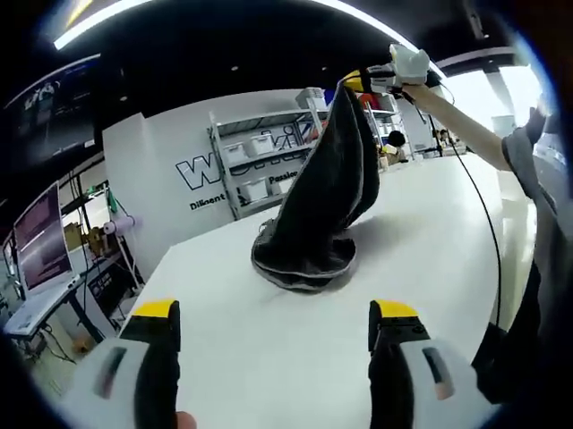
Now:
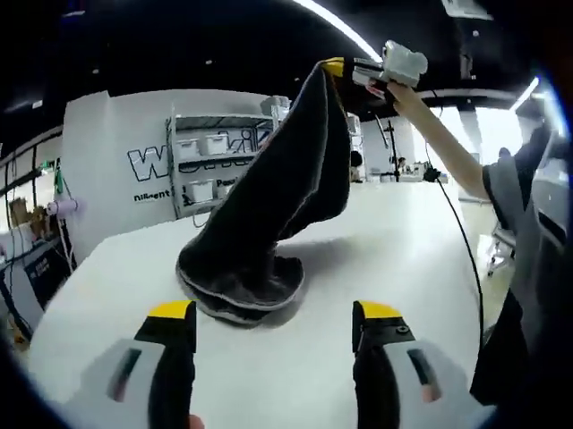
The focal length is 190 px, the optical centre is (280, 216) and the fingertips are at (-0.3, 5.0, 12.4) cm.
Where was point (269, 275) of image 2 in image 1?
[330, 253]
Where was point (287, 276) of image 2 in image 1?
[344, 251]
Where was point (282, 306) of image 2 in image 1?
[341, 273]
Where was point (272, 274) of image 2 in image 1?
[332, 252]
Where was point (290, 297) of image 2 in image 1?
[346, 266]
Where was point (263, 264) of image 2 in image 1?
[324, 246]
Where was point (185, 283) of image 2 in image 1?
[262, 269]
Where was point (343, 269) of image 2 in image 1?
[391, 242]
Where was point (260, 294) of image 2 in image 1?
[323, 267]
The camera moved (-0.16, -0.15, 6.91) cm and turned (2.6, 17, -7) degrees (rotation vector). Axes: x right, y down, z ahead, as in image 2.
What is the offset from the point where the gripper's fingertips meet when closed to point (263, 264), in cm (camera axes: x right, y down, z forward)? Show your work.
Same point in image 1: (324, 246)
Lens distortion: small
Corrected for the turn = (324, 246) rotated by (-2.6, -17, 7) degrees = (263, 256)
Disparity in y = 256 - 264 = -8 px, too small to triangulate
Depth ~ 27.3 cm
Right of the camera ~ -2.5 cm
Down from the camera ~ 7.1 cm
From the fingertips = (right, down, depth) - fingertips = (-2.5, 7.1, 27.3) - (-0.3, 5.0, 12.4) = (-2.2, 2.1, 14.9) cm
Between the fingers? no
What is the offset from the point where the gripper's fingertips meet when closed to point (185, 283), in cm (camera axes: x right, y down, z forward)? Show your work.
Same point in image 1: (262, 269)
Lens distortion: too large to triangulate
Depth ~ 27.1 cm
Right of the camera ~ -15.7 cm
Down from the camera ~ 11.2 cm
From the fingertips = (right, down, depth) - fingertips = (-15.7, 11.2, 27.1) - (-0.3, 5.0, 12.4) = (-15.4, 6.2, 14.7) cm
Between the fingers? no
